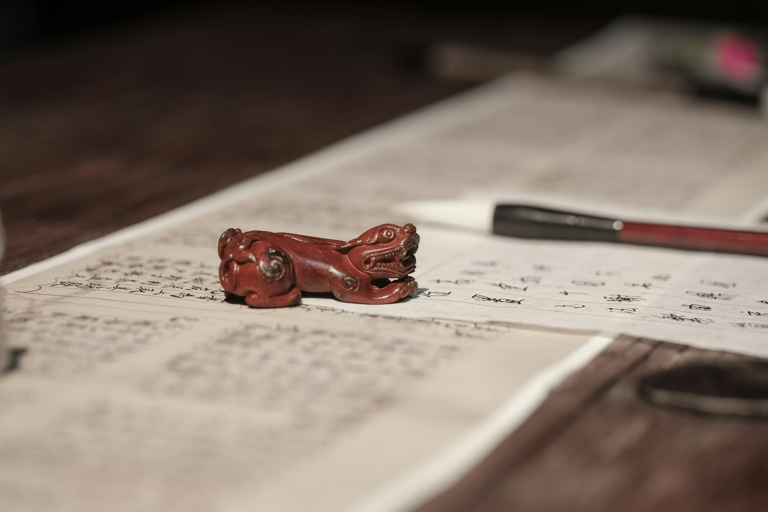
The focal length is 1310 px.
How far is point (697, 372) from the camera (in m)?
0.34
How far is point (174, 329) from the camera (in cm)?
37.5
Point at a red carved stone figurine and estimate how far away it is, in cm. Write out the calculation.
Location: (319, 265)
Opposite edges: (219, 269), (415, 264)
Apparent span = sqrt((415 - 219)^2 + (269 - 264)^2) = 196 px
True span ≈ 5.8 cm
Depth = focal length * true span / apparent span = 1310 * 5.8 / 196 = 38.8 cm
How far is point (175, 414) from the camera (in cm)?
32.7
